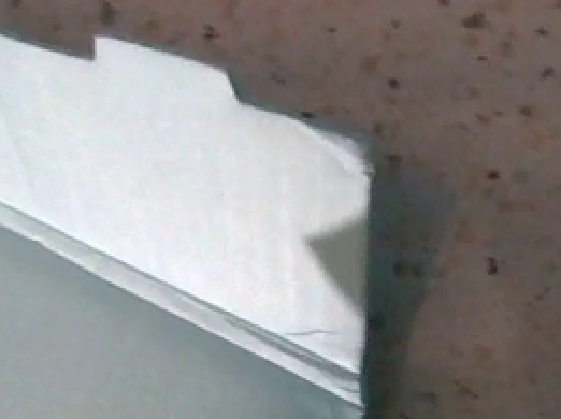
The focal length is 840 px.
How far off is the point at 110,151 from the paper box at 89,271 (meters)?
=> 0.028
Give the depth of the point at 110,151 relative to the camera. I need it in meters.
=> 0.124
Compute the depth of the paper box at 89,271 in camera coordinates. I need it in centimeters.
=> 14.2
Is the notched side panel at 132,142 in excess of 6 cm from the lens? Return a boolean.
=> true
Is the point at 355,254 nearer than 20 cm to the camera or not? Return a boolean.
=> true
